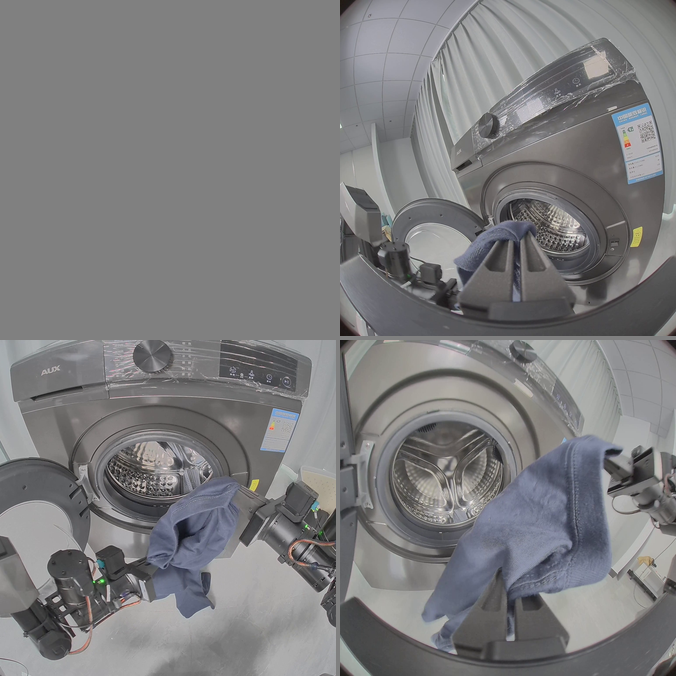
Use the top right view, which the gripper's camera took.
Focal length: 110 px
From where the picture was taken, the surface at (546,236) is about 0.50 m away.
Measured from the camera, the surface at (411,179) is 3.22 m away.
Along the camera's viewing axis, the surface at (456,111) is 1.25 m out.
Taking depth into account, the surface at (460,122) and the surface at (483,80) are 0.55 m apart.
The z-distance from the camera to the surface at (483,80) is 0.91 m.
